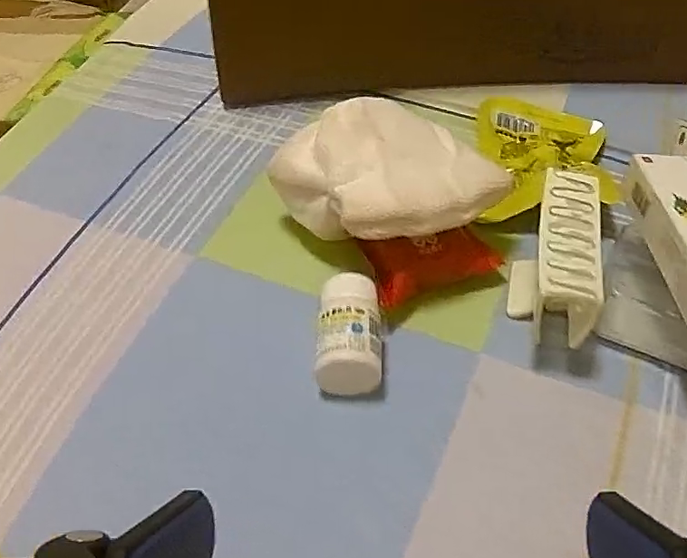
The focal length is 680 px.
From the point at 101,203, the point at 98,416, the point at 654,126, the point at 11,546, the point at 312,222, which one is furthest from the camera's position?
the point at 654,126

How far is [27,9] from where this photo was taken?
113.0 centimetres

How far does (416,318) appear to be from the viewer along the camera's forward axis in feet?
1.01

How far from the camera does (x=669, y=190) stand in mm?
283

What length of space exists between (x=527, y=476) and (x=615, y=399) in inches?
2.30

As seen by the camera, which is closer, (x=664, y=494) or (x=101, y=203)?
(x=664, y=494)

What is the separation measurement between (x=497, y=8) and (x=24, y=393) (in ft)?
1.12

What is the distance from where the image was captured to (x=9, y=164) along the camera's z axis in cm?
39.3

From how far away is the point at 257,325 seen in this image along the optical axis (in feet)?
1.01

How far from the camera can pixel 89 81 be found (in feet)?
1.48

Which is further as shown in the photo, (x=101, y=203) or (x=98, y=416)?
(x=101, y=203)

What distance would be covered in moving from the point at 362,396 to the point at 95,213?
187 mm

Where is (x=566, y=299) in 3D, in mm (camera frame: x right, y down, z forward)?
(88, 7, 257)

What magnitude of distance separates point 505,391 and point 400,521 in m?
0.07

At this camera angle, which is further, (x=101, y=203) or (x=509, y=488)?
(x=101, y=203)

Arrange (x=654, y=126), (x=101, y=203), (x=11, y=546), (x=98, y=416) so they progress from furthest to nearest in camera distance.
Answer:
(x=654, y=126)
(x=101, y=203)
(x=98, y=416)
(x=11, y=546)

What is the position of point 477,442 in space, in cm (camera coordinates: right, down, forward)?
(5.4, 6.6, 26.5)

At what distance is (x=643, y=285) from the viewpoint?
31.6 centimetres

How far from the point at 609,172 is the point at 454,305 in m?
0.15

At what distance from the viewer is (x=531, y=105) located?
0.41m

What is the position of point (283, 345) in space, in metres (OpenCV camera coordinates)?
(-0.027, 0.029, 0.299)

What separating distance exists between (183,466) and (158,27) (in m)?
0.37

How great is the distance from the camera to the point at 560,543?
0.23 m
